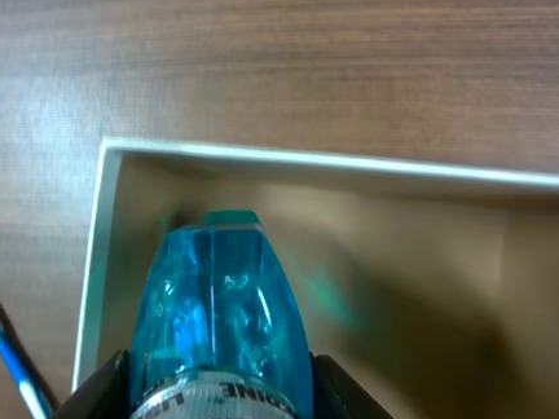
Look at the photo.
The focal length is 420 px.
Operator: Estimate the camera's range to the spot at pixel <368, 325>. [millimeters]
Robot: About 241 millimeters
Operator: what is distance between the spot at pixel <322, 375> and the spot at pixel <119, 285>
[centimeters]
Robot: About 11.2 centimeters
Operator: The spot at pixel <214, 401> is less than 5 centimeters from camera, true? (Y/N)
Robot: N
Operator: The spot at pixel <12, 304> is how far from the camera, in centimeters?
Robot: About 25.1 centimeters
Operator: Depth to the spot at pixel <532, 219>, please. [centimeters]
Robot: About 22.0 centimeters
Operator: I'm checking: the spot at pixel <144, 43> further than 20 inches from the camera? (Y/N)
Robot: N
